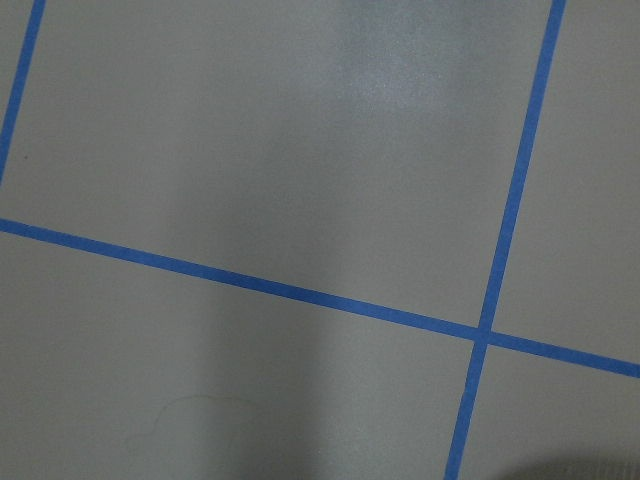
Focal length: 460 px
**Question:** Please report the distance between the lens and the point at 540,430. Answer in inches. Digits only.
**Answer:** 13.7

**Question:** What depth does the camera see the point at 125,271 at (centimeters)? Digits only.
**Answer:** 36.4

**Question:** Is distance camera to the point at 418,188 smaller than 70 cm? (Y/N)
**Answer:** Y.

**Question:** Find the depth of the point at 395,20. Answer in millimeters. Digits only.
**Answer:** 356

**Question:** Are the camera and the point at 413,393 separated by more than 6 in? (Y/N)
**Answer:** Y.

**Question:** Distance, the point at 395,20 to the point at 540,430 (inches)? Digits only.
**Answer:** 13.1

